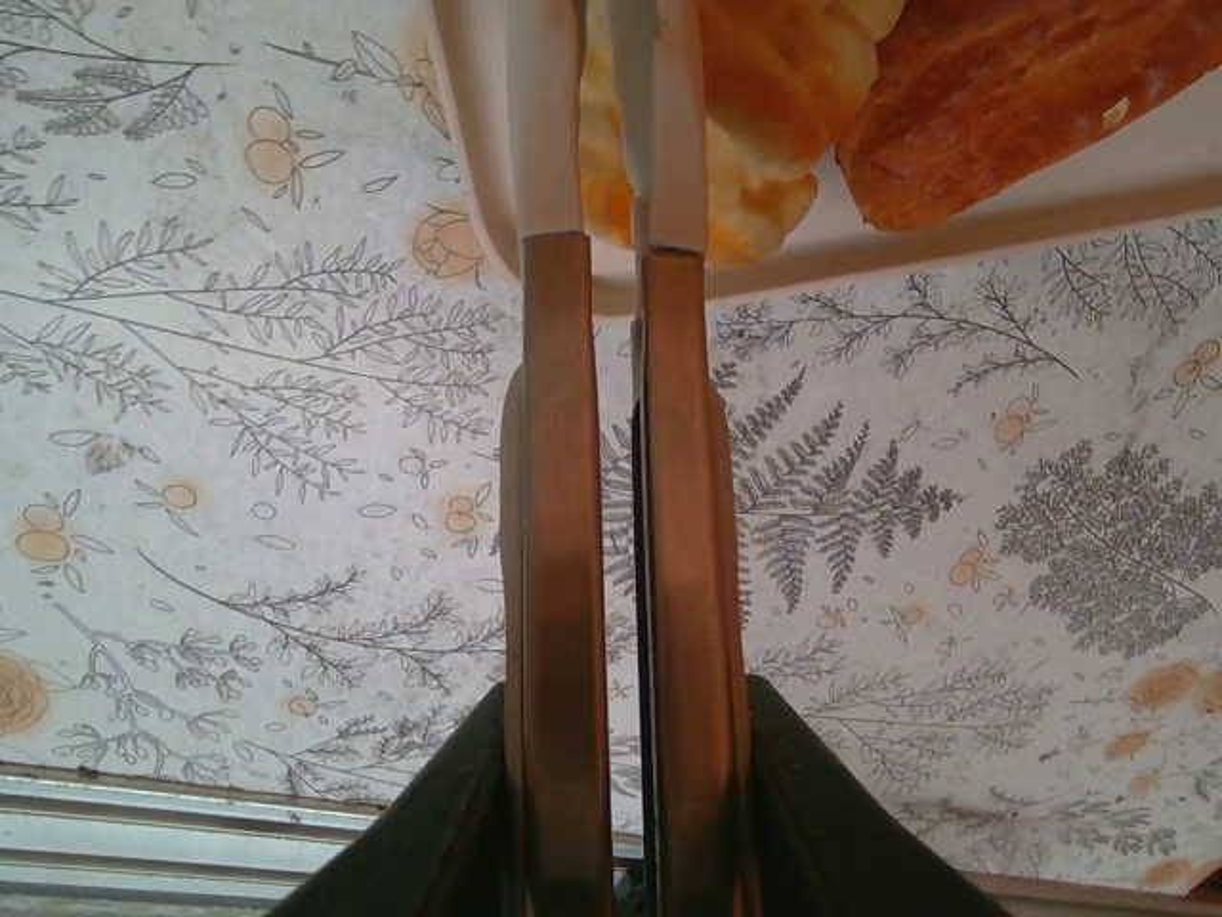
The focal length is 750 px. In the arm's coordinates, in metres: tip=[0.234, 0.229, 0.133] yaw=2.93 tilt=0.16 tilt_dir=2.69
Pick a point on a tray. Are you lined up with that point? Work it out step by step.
Tray: pixel (1070, 214)
Going straight down, the gripper lands at: (551, 363)
Gap right in the picture ≈ 0.142 m
Gap up in the picture ≈ 0.036 m
Picture right, in the arm's axes = (cos(yaw), sin(yaw)) = (cos(2.93), sin(2.93)) = (-0.978, 0.210)
Picture up, in the arm's axes = (-sin(yaw), cos(yaw)) = (-0.210, -0.978)
Move = gap right × picture right + gap up × picture up = 0.142 × (-0.978, 0.210) + 0.036 × (-0.210, -0.978) = (-0.146, -0.005) m
Goal = tip + move = (0.234, 0.229) + (-0.146, -0.005) = (0.088, 0.224) m
Distance to move = √((-0.146)² + (-0.005)²) = 0.146 m
Lined up (within 0.02 m)? 0.146 ≥ 0.02, so no
